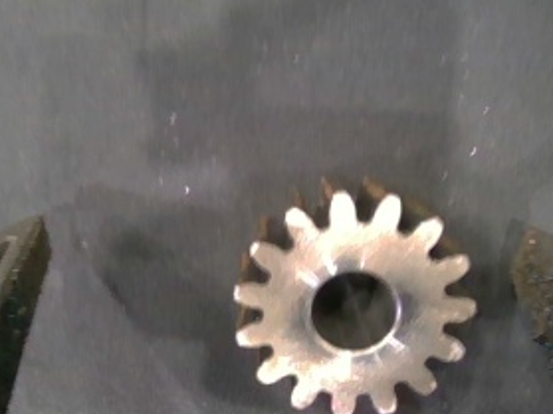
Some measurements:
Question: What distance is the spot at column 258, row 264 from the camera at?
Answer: 120 millimeters

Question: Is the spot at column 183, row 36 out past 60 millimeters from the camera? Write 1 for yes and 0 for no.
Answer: 1

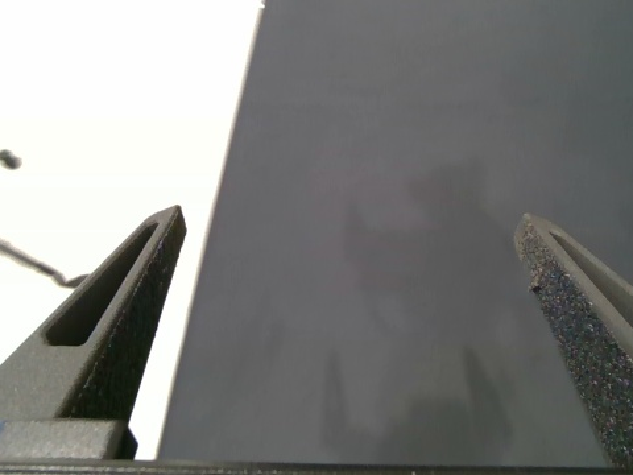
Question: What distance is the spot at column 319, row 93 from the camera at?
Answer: 433 millimeters

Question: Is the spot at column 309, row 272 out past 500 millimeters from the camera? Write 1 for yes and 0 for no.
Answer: 0

